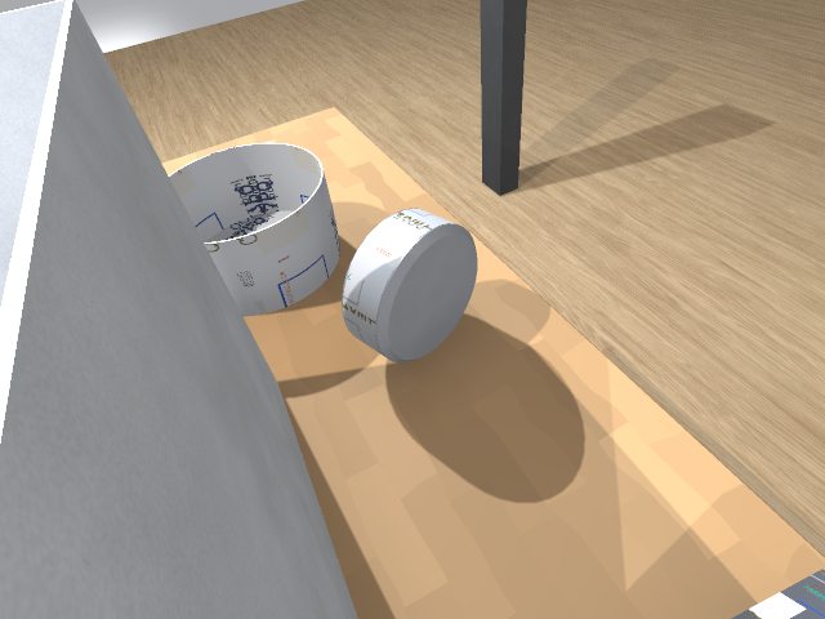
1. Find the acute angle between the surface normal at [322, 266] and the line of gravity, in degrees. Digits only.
85
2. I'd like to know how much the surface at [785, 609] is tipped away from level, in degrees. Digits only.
42
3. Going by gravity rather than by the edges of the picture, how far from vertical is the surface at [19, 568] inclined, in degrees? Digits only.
0
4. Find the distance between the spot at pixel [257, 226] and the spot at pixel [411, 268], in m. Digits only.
0.22
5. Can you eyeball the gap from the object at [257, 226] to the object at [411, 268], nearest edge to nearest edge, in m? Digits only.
0.07
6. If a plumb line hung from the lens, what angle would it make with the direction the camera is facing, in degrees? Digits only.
44
